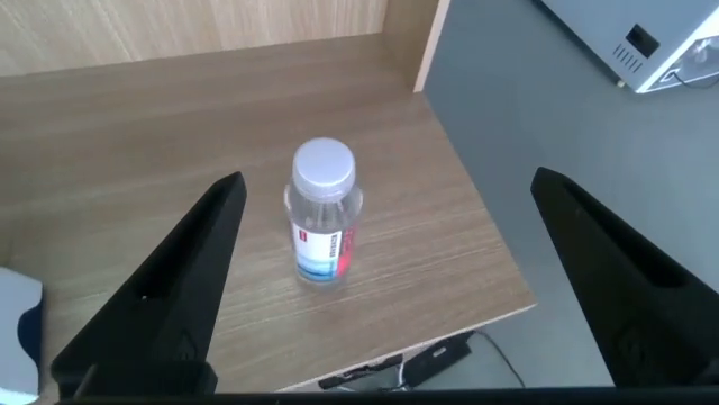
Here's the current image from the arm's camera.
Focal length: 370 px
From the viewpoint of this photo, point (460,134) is 1.57 m away.
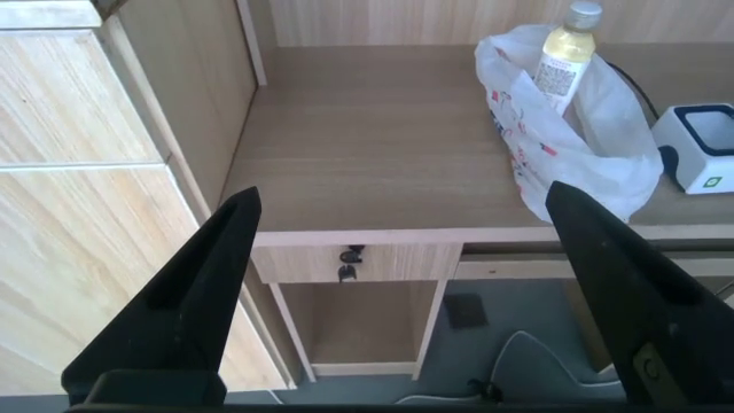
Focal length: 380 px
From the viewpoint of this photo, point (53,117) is 0.32 m away.
